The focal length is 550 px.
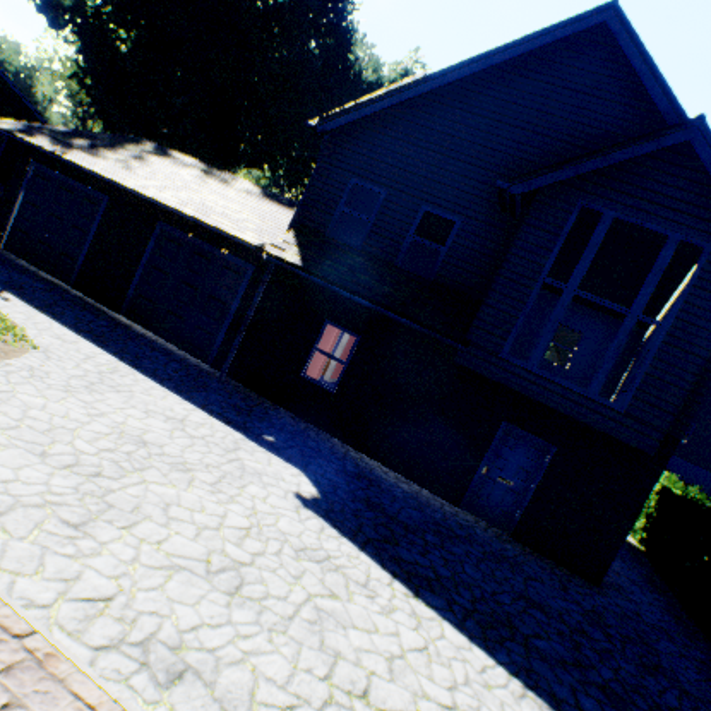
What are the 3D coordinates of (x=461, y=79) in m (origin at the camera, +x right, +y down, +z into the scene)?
(2.44, -6.43, 13.00)

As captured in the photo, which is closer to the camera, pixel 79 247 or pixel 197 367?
pixel 197 367

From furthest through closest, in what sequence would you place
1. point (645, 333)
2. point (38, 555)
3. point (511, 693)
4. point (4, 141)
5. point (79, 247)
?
point (4, 141)
point (645, 333)
point (79, 247)
point (511, 693)
point (38, 555)

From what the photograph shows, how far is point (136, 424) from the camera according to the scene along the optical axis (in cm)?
842

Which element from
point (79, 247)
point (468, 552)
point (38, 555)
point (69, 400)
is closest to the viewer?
point (38, 555)

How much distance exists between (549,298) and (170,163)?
15.1 meters

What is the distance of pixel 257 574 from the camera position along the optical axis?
234 inches

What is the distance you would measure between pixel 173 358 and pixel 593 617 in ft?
34.9

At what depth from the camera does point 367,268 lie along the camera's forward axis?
13.2 metres

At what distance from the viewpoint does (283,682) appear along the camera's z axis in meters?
4.55

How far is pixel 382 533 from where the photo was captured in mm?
8941

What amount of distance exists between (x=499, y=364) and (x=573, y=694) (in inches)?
244

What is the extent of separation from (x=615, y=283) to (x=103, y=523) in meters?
19.7

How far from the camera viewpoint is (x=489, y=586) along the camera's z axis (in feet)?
29.3

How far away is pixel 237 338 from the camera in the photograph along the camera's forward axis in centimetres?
1336

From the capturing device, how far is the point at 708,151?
10297 mm

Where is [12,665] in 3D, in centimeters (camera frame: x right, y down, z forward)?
(-225, 203, 345)

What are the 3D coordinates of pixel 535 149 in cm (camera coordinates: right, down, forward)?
(405, -467, 1277)

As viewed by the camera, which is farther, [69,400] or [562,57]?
[562,57]

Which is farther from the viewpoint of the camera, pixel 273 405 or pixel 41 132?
pixel 41 132

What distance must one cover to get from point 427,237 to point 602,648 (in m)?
17.5

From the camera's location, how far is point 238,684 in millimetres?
4286

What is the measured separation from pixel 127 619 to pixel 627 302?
20541 millimetres
